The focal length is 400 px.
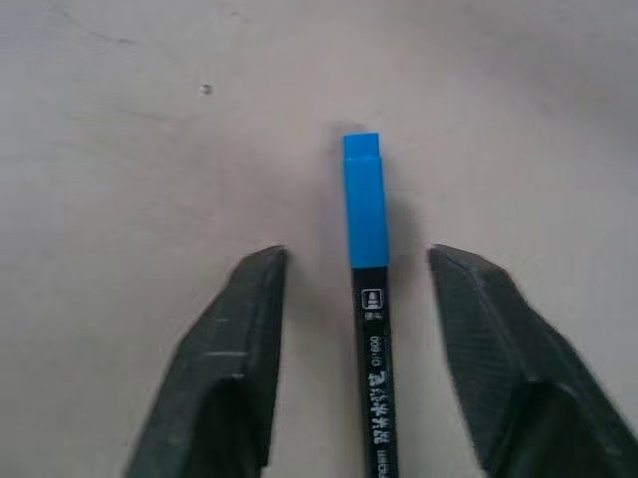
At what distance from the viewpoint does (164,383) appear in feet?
0.20

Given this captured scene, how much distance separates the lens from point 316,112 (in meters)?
0.10

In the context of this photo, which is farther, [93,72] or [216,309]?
[93,72]

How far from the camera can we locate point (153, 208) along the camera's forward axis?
0.325 feet

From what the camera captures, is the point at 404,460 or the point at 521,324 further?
the point at 404,460

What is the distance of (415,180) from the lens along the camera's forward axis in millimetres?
102

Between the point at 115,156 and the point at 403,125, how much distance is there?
74 millimetres

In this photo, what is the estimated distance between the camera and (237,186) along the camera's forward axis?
0.10 meters

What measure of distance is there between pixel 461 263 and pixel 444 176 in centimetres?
2.5

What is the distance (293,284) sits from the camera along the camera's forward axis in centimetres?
10.1

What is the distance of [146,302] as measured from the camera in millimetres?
98

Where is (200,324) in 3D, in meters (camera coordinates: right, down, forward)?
(-0.022, 0.016, 0.073)

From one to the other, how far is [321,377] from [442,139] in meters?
0.07

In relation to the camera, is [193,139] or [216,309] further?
[193,139]

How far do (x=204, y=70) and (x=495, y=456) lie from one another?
0.349 feet

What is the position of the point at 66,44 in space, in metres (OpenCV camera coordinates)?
(-0.064, -0.050, 0.098)

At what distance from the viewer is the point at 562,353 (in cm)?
6.3

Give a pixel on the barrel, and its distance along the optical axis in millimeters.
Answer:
(371, 330), 103 millimeters
